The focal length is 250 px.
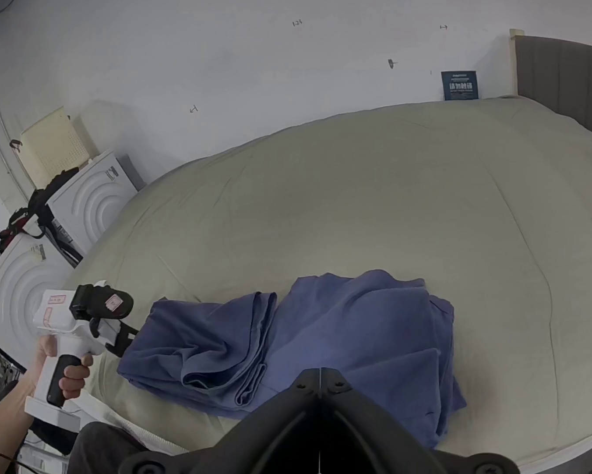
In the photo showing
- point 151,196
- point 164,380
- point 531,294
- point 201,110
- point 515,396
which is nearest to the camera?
point 515,396

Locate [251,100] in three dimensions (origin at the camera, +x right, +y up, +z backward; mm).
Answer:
(-225, 668, -1097)

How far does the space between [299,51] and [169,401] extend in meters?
1.237

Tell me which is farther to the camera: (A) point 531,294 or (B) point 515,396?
(A) point 531,294

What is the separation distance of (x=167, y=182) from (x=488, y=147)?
1.238 metres

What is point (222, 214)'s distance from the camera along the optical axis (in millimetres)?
561

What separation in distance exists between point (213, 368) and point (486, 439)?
273mm

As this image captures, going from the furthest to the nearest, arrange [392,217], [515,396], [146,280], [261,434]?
[146,280], [392,217], [515,396], [261,434]

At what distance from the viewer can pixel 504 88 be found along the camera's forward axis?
0.757m

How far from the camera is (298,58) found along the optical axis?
93.9 centimetres

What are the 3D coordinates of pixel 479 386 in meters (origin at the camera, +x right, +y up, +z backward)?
(0.162, -0.130, -0.152)

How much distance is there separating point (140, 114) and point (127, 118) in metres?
0.118

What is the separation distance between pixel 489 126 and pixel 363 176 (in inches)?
16.90

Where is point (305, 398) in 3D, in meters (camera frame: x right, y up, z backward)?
(0.002, -0.057, -0.076)

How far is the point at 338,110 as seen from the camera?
106.0cm

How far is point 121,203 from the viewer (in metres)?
1.278

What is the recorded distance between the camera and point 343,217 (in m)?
0.399

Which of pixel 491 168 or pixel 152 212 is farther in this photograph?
pixel 152 212

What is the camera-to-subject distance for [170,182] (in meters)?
1.063

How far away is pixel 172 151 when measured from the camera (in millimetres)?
1345

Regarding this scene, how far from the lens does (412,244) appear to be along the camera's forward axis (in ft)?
1.003

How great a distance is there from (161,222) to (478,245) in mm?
779
